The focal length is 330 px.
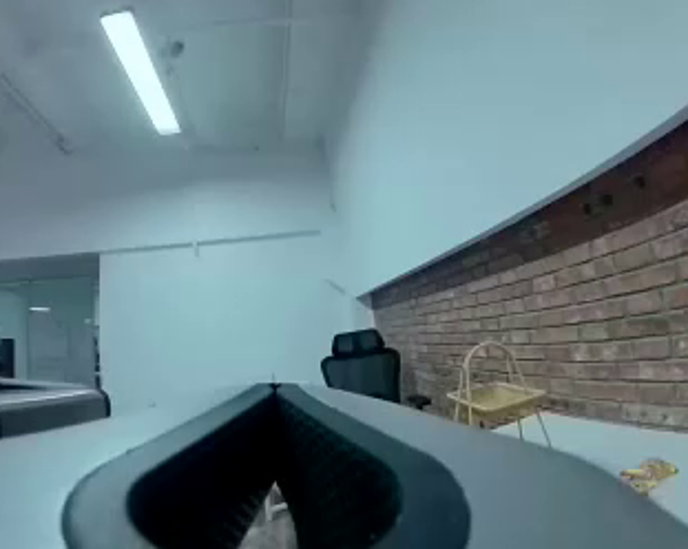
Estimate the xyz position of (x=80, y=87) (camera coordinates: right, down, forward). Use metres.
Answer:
(-2.204, -1.565, 2.016)

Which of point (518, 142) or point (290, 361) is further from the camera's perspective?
point (290, 361)

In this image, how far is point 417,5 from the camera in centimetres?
124.1

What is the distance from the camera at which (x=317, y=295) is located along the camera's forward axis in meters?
3.146

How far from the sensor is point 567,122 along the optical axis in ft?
2.518

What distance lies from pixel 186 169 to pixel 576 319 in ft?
11.069

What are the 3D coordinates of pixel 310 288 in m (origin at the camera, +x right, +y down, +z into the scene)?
(-0.307, 0.140, 3.147)

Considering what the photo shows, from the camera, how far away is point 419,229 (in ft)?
5.681

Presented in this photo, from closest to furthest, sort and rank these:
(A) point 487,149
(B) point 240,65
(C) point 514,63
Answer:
(C) point 514,63 < (A) point 487,149 < (B) point 240,65

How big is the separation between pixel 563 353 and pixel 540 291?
22.5 cm

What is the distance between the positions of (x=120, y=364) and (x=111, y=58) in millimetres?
2688

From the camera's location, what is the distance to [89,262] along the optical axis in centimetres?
282.3

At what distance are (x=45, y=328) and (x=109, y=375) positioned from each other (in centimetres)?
106.7

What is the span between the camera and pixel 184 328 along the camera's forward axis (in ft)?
9.307

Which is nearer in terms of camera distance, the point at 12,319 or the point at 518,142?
the point at 518,142

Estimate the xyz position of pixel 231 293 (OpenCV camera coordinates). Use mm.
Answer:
(-1032, 191, 2981)

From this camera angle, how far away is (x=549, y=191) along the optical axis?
88.9 centimetres

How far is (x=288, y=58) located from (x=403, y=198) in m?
1.450

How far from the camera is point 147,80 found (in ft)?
5.835

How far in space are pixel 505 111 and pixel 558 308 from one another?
0.668 m

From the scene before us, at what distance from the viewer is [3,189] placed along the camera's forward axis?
2.538 m

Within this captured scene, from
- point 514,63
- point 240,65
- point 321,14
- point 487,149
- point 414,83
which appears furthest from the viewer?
point 240,65

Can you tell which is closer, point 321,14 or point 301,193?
point 321,14
